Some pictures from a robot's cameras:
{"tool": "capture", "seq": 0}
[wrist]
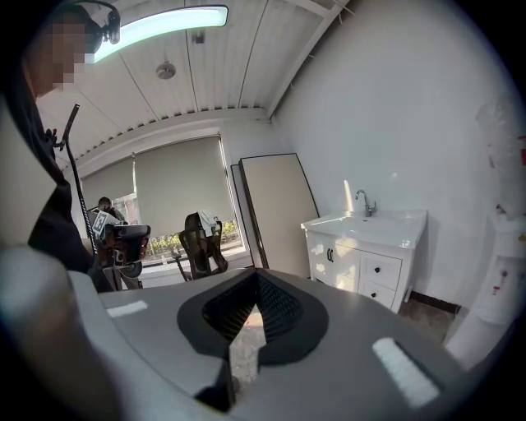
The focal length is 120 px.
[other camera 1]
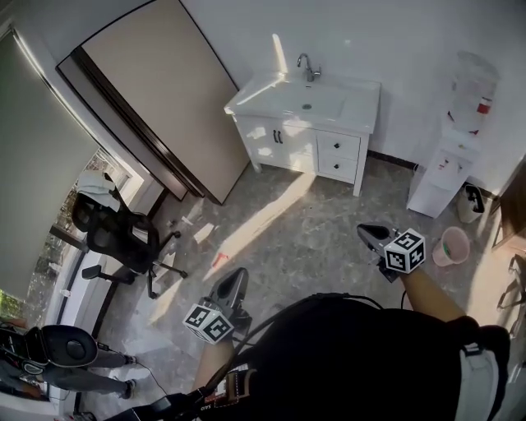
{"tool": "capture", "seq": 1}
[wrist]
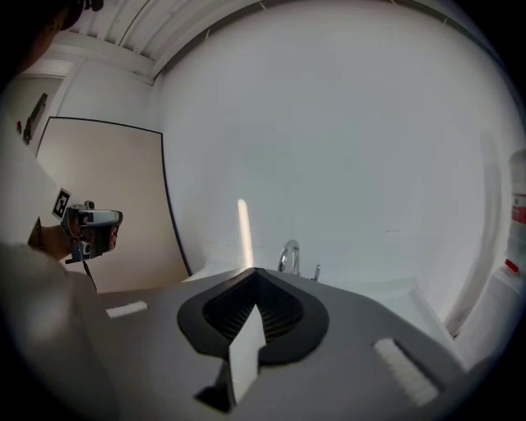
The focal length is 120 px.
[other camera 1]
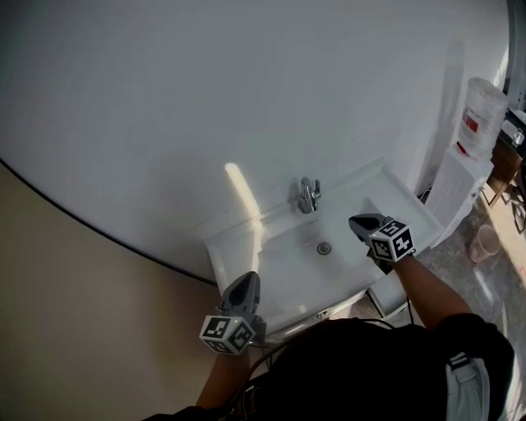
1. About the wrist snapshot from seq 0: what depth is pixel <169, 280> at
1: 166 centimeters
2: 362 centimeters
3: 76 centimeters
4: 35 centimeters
1
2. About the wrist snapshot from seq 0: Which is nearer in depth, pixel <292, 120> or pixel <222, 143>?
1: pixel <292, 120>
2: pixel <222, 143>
1
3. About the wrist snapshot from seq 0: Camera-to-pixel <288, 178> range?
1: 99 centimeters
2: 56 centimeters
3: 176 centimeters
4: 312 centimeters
3
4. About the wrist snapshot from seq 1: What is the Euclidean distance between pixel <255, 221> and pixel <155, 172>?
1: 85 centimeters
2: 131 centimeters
1
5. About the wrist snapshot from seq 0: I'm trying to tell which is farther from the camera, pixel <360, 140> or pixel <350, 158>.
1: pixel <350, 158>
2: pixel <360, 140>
1
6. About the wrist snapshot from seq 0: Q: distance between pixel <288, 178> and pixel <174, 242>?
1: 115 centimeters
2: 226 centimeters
2
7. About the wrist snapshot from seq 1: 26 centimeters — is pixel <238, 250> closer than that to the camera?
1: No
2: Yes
1
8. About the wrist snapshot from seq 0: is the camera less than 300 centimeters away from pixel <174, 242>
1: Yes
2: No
1
